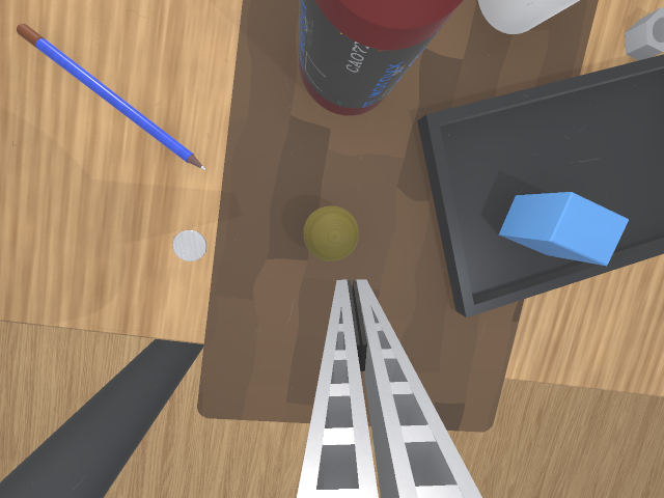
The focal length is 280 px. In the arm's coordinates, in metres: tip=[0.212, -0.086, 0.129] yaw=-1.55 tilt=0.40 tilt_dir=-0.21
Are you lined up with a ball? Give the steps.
Ball: at (331, 233)
Spot straight below the gripper: (329, 260)
Error right in the picture ≈ -0.001 m
Error up in the picture ≈ 0.018 m
Picture right, in the arm's axes = (cos(yaw), sin(yaw)) = (cos(-1.55), sin(-1.55)) = (0.021, -1.000)
Picture up, in the arm's axes = (-sin(yaw), cos(yaw)) = (1.000, 0.021)
Move = error right × picture right + error up × picture up = -0.001 × (0.021, -1.000) + 0.018 × (1.000, 0.021) = (0.018, 0.001) m
New position = tip + move = (0.212, -0.086) + (0.018, 0.001) = (0.230, -0.085) m
Length of the move = √(0.018² + 0.001²) = 0.018 m
Lined up (within 0.02 m)? 0.018 < 0.02, so yes
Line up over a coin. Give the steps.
Coin: at (189, 245)
Spot straight below the gripper: (329, 260)
Error right in the picture ≈ -0.093 m
Error up in the picture ≈ 0.009 m
Picture right, in the arm's axes = (cos(yaw), sin(yaw)) = (cos(-1.55), sin(-1.55)) = (0.021, -1.000)
Picture up, in the arm's axes = (-sin(yaw), cos(yaw)) = (1.000, 0.021)
Move = error right × picture right + error up × picture up = -0.093 × (0.021, -1.000) + 0.009 × (1.000, 0.021) = (0.007, 0.093) m
New position = tip + move = (0.212, -0.086) + (0.007, 0.093) = (0.219, 0.007) m
Length of the move = √(0.007² + 0.093²) = 0.093 m
Already lined up (within 0.02 m)? 0.093 ≥ 0.02, so no
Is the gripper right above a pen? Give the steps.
Pen: at (106, 93)
Spot straight below the gripper: (329, 260)
Error right in the picture ≈ -0.131 m
Error up in the picture ≈ 0.102 m
Picture right, in the arm's axes = (cos(yaw), sin(yaw)) = (cos(-1.55), sin(-1.55)) = (0.021, -1.000)
Picture up, in the arm's axes = (-sin(yaw), cos(yaw)) = (1.000, 0.021)
Move = error right × picture right + error up × picture up = -0.131 × (0.021, -1.000) + 0.102 × (1.000, 0.021) = (0.099, 0.133) m
New position = tip + move = (0.212, -0.086) + (0.099, 0.133) = (0.311, 0.047) m
Length of the move = √(0.099² + 0.133²) = 0.166 m
Lined up (within 0.02 m)? 0.166 ≥ 0.02, so no
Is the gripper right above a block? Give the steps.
Block: at (564, 226)
Spot straight below the gripper: (329, 260)
Error right in the picture ≈ 0.141 m
Error up in the picture ≈ 0.021 m
Picture right, in the arm's axes = (cos(yaw), sin(yaw)) = (cos(-1.55), sin(-1.55)) = (0.021, -1.000)
Picture up, in the arm's axes = (-sin(yaw), cos(yaw)) = (1.000, 0.021)
Move = error right × picture right + error up × picture up = 0.141 × (0.021, -1.000) + 0.021 × (1.000, 0.021) = (0.024, -0.141) m
New position = tip + move = (0.212, -0.086) + (0.024, -0.141) = (0.236, -0.227) m
Length of the move = √(0.024² + (-0.141)²) = 0.143 m
Lined up (within 0.02 m)? 0.143 ≥ 0.02, so no
